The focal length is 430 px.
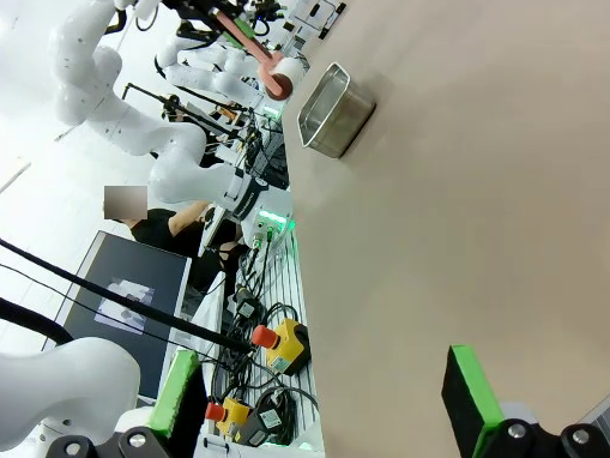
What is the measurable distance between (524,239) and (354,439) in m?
0.21

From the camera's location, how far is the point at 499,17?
41.5 cm

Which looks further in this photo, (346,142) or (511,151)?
(346,142)

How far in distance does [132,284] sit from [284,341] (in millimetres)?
765

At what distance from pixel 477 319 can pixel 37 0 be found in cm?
461.5

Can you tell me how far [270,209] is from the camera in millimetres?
1172

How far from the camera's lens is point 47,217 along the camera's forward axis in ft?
11.06

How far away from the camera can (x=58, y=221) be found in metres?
3.42

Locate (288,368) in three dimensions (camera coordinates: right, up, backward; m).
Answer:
(-0.034, -0.267, -0.805)

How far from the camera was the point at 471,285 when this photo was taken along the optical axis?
0.978 feet

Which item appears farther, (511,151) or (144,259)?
(144,259)

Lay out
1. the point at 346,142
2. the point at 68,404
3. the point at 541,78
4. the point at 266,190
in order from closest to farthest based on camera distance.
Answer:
the point at 541,78 < the point at 68,404 < the point at 346,142 < the point at 266,190

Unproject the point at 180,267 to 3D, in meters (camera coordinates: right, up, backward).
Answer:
(-0.439, -0.134, -1.484)

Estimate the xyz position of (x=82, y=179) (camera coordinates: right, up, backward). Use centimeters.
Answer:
(-213.8, 48.6, -378.2)

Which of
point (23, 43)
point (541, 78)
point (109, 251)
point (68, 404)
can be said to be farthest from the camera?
point (23, 43)

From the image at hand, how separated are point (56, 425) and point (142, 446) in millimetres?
452

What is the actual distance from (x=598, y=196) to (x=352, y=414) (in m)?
0.26

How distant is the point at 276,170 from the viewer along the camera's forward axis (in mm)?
2435

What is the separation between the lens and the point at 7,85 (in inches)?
135.15

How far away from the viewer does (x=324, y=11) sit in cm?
232.4

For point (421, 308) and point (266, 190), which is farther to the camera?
point (266, 190)

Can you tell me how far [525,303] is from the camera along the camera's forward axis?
9.74 inches

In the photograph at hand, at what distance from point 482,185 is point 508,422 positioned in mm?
276
